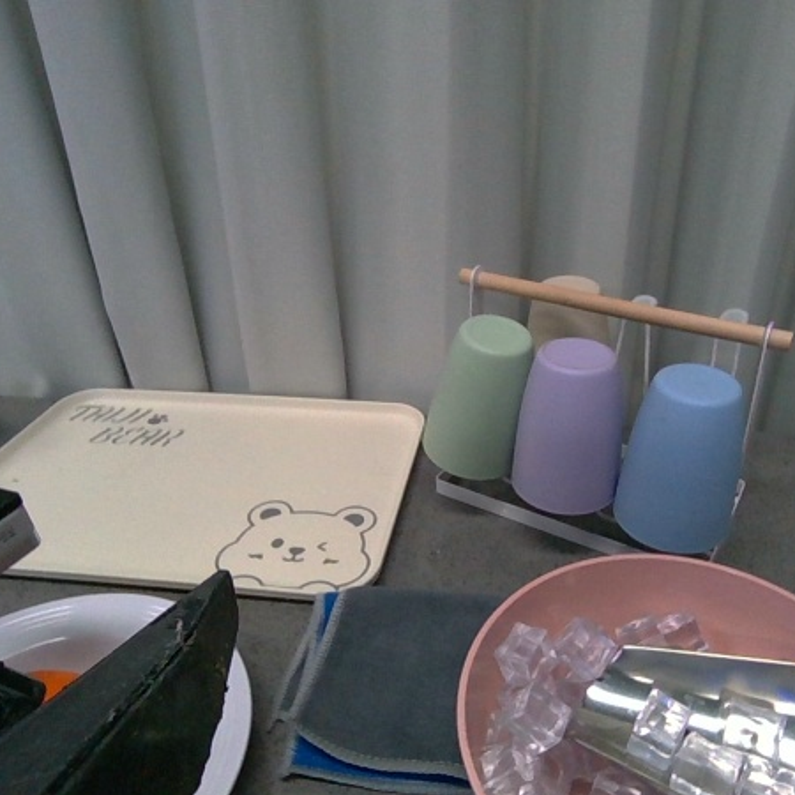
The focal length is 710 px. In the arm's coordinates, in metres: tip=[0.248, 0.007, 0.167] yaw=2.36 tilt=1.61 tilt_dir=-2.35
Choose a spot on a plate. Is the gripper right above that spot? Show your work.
Plate: at (69, 635)
Going straight down, the gripper lands: below the picture
Gap right in the picture ≈ -0.256 m
Gap up in the picture ≈ 0.248 m
Picture right, in the arm's axes = (cos(yaw), sin(yaw)) = (cos(2.36), sin(2.36)) = (-0.710, 0.704)
Picture up, in the arm's axes = (-sin(yaw), cos(yaw)) = (-0.704, -0.710)
Move = gap right × picture right + gap up × picture up = -0.256 × (-0.710, 0.704) + 0.248 × (-0.704, -0.710) = (0.007, -0.356) m
New position = tip + move = (0.248, 0.007) + (0.007, -0.356) = (0.255, -0.349) m
Distance to move = √(0.007² + (-0.356)²) = 0.356 m
Lined up (within 0.02 m)? 0.356 ≥ 0.02, so no
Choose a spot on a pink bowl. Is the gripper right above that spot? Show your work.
Pink bowl: at (748, 617)
Going straight down, the gripper lands: below the picture
Gap right in the picture ≈ 0.141 m
Gap up in the picture ≈ 0.205 m
Picture right, in the arm's axes = (cos(yaw), sin(yaw)) = (cos(2.36), sin(2.36)) = (-0.710, 0.704)
Picture up, in the arm's axes = (-sin(yaw), cos(yaw)) = (-0.704, -0.710)
Move = gap right × picture right + gap up × picture up = 0.141 × (-0.710, 0.704) + 0.205 × (-0.704, -0.710) = (-0.244, -0.046) m
New position = tip + move = (0.248, 0.007) + (-0.244, -0.046) = (0.004, -0.039) m
Distance to move = √((-0.244)² + (-0.046)²) = 0.248 m
Lined up (within 0.02 m)? 0.248 ≥ 0.02, so no
